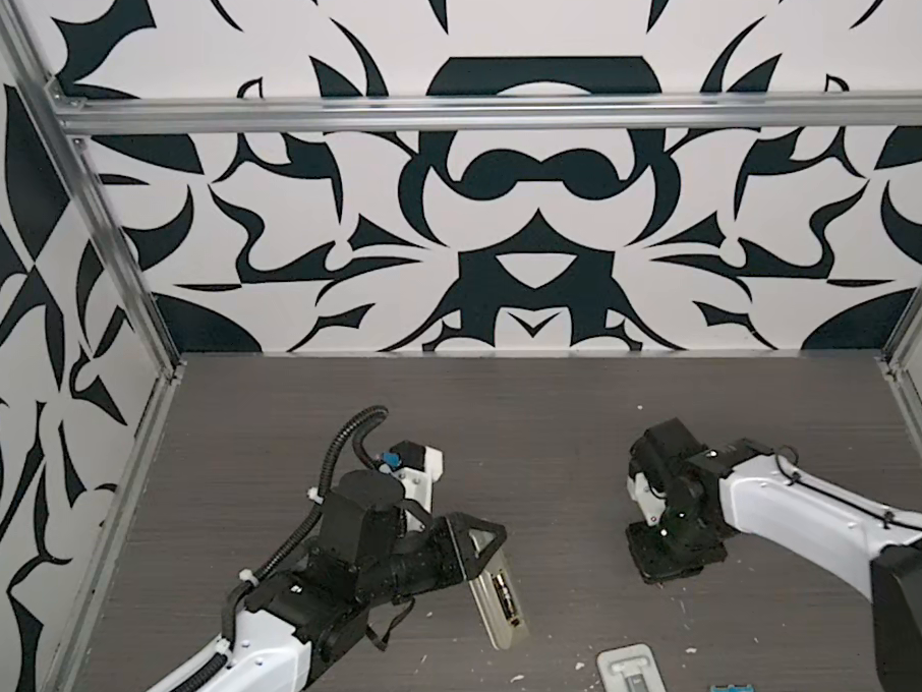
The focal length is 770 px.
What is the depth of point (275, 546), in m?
0.651
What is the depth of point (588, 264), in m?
1.147
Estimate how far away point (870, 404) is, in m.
1.213
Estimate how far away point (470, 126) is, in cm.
100.3
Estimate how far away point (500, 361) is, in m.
1.247
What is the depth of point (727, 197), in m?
1.074
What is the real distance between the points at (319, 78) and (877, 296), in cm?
87.8
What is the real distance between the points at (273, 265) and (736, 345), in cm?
74.5
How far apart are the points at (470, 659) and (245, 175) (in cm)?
69.4
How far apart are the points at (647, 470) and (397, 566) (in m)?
0.284
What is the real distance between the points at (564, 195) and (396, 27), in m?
0.306
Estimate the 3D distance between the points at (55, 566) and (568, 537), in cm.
65.7
